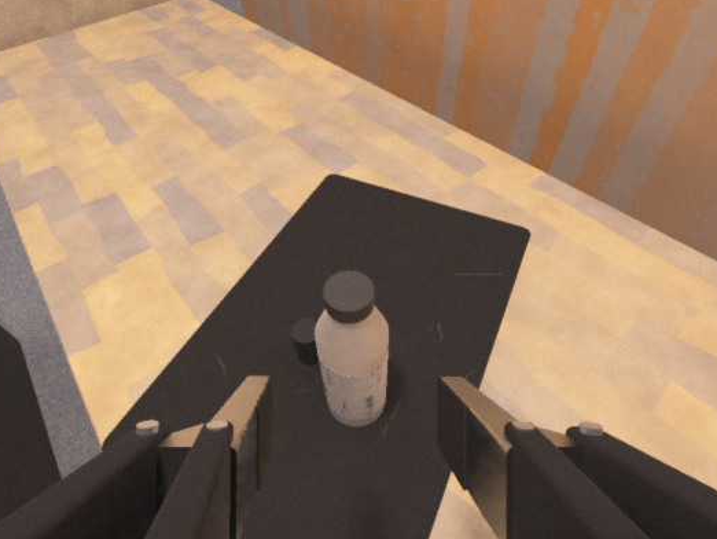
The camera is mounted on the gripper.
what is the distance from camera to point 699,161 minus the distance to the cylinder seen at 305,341 7.1 inches.
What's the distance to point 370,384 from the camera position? 11.8 inches.
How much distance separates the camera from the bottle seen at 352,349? 10.5 inches.
